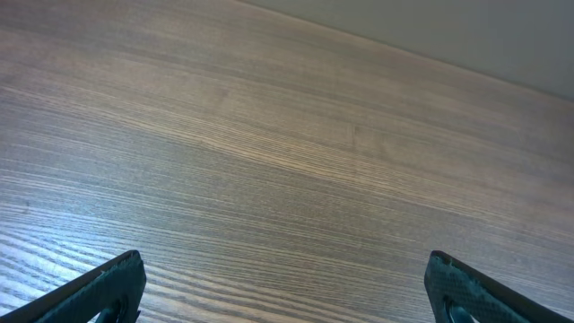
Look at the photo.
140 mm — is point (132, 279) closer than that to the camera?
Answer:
Yes.
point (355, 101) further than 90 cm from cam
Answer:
No.
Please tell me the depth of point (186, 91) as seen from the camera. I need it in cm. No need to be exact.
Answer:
34 cm.
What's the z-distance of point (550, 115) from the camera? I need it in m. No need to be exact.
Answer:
0.53 m.
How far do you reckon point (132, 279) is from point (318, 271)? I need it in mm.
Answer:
170 mm.
